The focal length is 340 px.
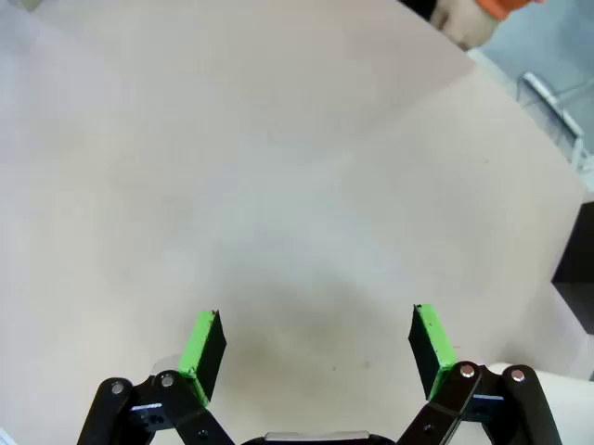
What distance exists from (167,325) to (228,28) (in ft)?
0.851

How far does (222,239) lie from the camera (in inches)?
9.74

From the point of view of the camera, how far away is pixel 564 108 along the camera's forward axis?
1.375m

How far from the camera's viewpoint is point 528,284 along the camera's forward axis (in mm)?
276

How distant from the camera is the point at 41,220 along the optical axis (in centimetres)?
23.0

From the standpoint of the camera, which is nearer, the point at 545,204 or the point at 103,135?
the point at 103,135

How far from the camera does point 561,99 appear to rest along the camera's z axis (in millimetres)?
1343

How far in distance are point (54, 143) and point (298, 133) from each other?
21.6 centimetres

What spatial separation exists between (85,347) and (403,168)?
30.1cm

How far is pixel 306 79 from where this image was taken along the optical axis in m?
0.267

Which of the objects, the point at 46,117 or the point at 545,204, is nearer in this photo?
the point at 46,117

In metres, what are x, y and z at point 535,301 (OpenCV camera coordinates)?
(0.240, 0.071, 0.276)

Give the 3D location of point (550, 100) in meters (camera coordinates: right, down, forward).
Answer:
(1.370, -0.704, 1.356)

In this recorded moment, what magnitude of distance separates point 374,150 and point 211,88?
145 millimetres

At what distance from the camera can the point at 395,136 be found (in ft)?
0.891

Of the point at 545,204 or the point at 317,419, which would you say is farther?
the point at 545,204

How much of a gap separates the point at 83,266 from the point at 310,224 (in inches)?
7.26

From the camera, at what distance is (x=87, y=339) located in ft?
0.745

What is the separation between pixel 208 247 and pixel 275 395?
0.125m

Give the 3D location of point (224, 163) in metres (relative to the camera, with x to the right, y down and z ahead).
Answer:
(-0.056, -0.052, 0.253)

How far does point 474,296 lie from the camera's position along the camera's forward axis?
0.268m
